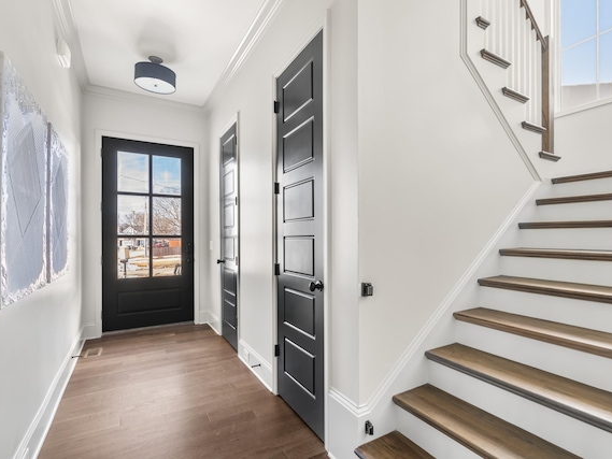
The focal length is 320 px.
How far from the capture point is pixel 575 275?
1.82m

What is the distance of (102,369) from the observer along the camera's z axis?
296cm

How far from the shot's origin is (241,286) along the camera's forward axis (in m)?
3.17

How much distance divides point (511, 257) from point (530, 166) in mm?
819

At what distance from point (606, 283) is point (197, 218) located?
4150mm

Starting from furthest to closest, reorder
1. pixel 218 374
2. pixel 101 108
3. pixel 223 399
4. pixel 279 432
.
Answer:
pixel 101 108, pixel 218 374, pixel 223 399, pixel 279 432

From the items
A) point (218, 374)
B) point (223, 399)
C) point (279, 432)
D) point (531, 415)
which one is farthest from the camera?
point (218, 374)

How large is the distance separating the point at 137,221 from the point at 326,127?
3209 millimetres

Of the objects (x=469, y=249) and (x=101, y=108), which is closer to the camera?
(x=469, y=249)

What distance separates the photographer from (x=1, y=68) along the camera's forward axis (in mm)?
1287

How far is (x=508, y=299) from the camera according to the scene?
190 cm

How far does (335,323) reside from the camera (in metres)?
1.78

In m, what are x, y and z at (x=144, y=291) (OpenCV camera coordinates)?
(-2.05, 0.79, 4.13)

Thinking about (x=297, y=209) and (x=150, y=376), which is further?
(x=150, y=376)

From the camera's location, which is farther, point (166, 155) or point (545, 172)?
point (166, 155)

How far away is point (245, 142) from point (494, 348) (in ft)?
8.44

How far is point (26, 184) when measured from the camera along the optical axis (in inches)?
62.2

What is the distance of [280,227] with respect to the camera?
241cm

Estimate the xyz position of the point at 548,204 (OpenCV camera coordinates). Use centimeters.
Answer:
(183, -19, 235)

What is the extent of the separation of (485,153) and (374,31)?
113 centimetres

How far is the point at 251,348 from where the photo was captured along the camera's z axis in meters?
2.92

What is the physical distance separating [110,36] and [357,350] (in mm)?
3299

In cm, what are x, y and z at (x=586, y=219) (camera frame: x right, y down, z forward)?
(192, -7, 212)
